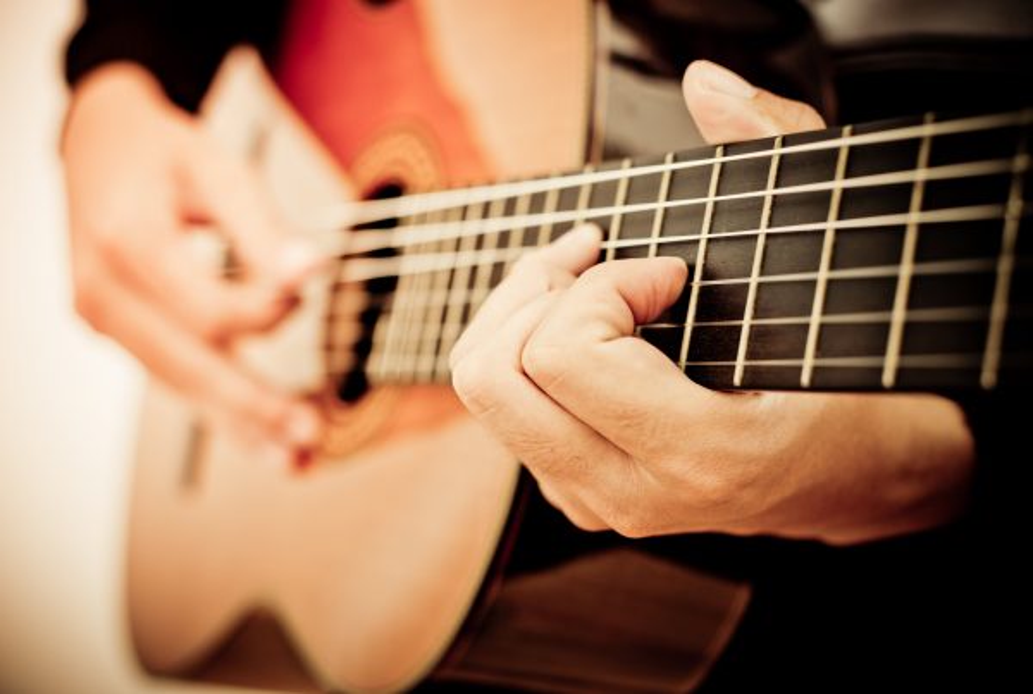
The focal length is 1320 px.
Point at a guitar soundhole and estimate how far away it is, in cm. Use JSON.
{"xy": [372, 305], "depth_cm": 49.8}
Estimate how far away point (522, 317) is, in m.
0.357
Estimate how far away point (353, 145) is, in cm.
54.9
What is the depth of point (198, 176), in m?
0.547
